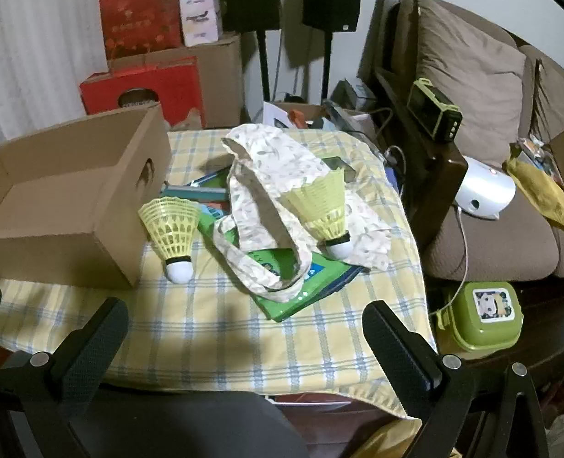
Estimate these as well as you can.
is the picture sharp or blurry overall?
fairly sharp

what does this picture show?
a table with a checked cloth holding a cardboard box, two shuttlecocks and some crumpled fabric, seen from above with dark gripper parts at the bottom.

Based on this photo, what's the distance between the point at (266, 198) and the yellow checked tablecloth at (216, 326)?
13.2 centimetres

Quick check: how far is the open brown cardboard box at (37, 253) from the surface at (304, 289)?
25.3 centimetres

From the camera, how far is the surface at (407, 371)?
7.3 centimetres

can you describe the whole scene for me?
a table covered in a pale checked cloth has an open cardboard box on the left, two yellowish shuttlecocks, and a patterned white cloth lying over some green items. more boxes and two dark stands are behind it, and a brown cushioned sofa with a clock and a green container is on the right. dark gripper fingers poke in from the bottom.

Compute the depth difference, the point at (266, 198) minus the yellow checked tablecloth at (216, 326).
4.5 centimetres

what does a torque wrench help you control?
how tightly a bolt is turned

